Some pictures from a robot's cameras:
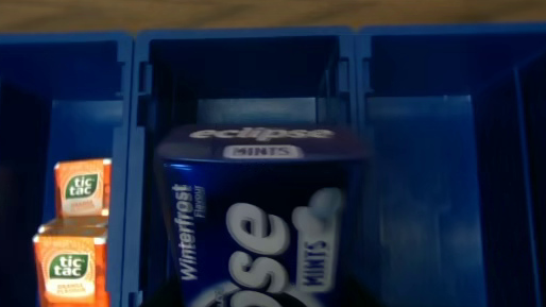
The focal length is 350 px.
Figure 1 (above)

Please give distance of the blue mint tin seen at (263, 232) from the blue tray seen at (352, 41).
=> 118 mm.
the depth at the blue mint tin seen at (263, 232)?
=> 63 mm.
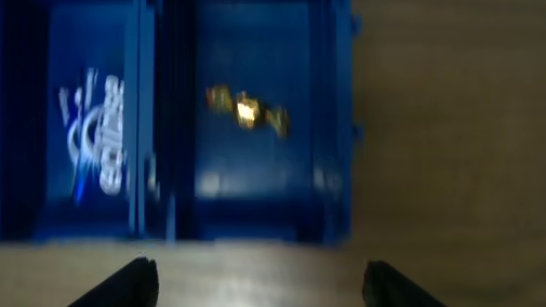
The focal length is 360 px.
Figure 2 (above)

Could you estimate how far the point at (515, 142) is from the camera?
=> 253 mm.
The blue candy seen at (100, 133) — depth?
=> 193 mm.
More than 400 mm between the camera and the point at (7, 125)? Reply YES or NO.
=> NO.
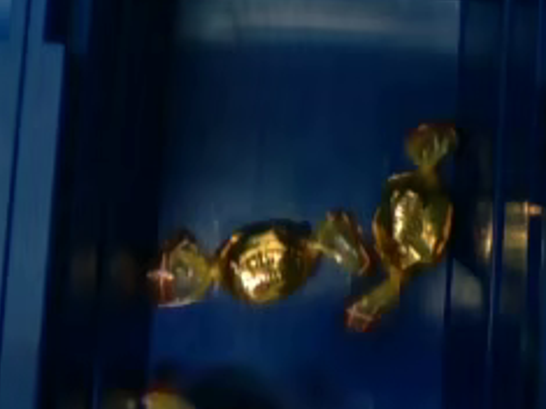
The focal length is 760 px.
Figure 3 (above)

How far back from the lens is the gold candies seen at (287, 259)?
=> 199 mm.
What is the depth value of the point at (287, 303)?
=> 209 mm.
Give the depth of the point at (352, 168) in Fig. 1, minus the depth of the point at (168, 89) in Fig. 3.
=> -148 mm.
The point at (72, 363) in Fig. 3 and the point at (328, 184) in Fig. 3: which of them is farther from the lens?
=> The point at (328, 184) in Fig. 3.
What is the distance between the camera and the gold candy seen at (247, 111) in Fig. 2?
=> 235 mm.
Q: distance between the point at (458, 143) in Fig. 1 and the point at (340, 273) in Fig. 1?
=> 193 mm.
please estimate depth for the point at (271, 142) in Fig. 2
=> 244 mm.
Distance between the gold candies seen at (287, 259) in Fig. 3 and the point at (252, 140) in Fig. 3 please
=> 35 mm.
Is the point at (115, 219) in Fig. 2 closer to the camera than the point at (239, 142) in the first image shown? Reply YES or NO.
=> NO.
